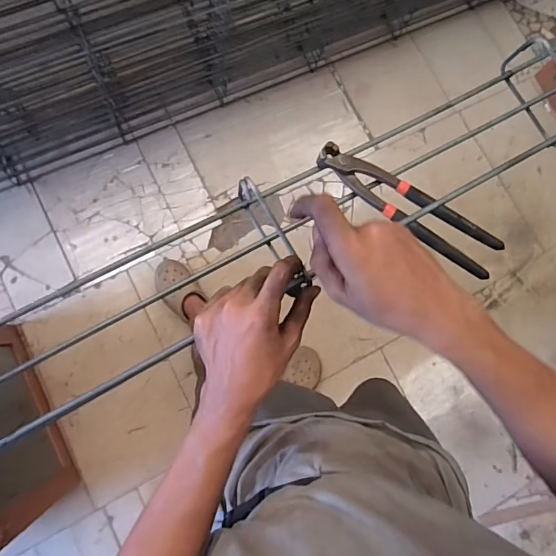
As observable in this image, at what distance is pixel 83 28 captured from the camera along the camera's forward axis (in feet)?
3.96

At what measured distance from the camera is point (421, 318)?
0.32 meters

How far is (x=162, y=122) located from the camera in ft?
5.02

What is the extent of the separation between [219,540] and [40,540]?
1352mm

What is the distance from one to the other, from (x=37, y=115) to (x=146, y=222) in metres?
0.47

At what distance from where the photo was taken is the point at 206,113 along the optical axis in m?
1.57

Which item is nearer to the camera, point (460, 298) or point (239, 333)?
point (460, 298)

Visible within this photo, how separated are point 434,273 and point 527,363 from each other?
0.327ft

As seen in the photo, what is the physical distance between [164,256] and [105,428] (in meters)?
0.55

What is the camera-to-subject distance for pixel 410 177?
5.289 feet

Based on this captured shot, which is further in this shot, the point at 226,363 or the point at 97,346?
the point at 97,346

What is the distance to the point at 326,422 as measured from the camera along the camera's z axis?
0.59m

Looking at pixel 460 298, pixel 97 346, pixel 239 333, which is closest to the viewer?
pixel 460 298

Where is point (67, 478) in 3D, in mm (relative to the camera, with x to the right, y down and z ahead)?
(-618, 584, 1435)

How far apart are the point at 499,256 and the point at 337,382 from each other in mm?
725

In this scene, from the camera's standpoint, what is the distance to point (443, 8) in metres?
1.65

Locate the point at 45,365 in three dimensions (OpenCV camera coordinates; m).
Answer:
(-0.689, 0.251, 1.416)

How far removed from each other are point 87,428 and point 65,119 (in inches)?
38.95

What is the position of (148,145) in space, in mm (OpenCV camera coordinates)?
(-442, -463, 1543)

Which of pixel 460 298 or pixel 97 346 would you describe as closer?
pixel 460 298

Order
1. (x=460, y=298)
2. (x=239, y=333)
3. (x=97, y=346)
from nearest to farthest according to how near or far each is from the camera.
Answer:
(x=460, y=298) < (x=239, y=333) < (x=97, y=346)

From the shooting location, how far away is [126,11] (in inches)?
48.24

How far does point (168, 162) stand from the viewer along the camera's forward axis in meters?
1.55
